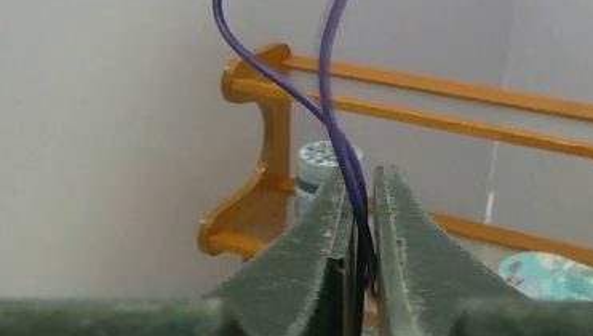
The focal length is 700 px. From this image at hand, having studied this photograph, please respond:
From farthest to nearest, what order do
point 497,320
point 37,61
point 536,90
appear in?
point 536,90
point 37,61
point 497,320

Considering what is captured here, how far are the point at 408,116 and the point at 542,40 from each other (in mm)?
329

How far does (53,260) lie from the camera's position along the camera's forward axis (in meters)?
0.731

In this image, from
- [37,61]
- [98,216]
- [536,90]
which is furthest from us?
[536,90]

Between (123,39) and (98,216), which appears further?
(98,216)

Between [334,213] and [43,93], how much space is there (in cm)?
60.3

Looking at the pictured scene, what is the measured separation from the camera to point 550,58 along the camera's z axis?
77.7cm

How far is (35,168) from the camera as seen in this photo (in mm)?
686

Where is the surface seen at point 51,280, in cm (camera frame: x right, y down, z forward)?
(-24.3, 11.1, 73.8)

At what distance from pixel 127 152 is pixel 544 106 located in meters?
0.405

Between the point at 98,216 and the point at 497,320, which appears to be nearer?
the point at 497,320

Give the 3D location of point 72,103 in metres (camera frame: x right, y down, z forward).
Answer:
(-0.208, -0.062, 0.674)

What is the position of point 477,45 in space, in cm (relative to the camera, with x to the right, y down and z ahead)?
(22.2, -15.0, 82.7)

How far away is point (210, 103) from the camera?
0.726 m

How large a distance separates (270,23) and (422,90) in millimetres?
191

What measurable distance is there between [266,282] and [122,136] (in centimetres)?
64.3

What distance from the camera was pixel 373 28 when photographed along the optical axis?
2.499ft

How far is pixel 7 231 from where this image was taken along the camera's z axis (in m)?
0.701

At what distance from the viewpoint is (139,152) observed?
0.720m

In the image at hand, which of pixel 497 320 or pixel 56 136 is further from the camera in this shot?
pixel 56 136

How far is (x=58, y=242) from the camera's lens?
28.55 inches

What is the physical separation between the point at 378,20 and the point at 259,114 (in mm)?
168

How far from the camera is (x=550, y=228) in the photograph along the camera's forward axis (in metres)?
0.825
